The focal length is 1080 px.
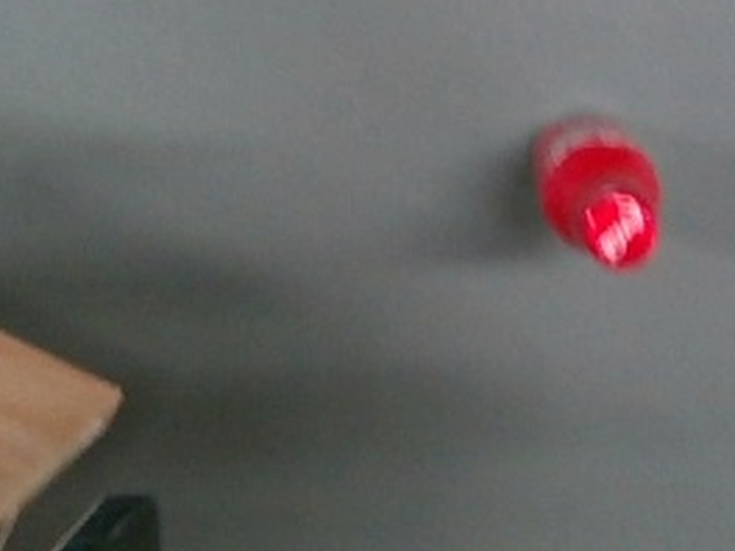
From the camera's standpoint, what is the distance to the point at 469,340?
0.598m

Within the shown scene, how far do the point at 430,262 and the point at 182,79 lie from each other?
6.43 inches

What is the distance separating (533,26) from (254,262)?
0.197m

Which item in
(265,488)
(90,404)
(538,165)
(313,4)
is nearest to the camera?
(90,404)

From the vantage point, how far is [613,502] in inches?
24.15

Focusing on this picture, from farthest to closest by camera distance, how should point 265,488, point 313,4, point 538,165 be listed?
point 265,488, point 313,4, point 538,165

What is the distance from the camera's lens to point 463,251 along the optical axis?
586 mm

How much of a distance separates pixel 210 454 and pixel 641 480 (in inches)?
9.51

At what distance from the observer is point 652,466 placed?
0.606 meters

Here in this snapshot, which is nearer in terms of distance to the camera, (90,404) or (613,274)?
(90,404)

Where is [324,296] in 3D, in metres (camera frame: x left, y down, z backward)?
(0.022, 0.010, -0.599)

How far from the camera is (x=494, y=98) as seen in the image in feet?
1.847

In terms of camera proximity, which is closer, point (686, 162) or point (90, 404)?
point (90, 404)

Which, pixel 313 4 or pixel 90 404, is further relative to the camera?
pixel 313 4

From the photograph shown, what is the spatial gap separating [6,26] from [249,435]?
254mm

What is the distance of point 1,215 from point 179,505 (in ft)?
0.612

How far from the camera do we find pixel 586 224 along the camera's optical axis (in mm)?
402

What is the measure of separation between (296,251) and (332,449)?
0.114 meters

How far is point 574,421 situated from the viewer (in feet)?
1.980

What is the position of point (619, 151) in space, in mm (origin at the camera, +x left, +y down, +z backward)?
(-108, -53, -451)

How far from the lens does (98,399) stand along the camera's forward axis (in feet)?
1.438

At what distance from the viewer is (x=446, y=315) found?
595mm

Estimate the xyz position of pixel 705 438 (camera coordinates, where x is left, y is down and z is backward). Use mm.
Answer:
(-191, 92, -599)
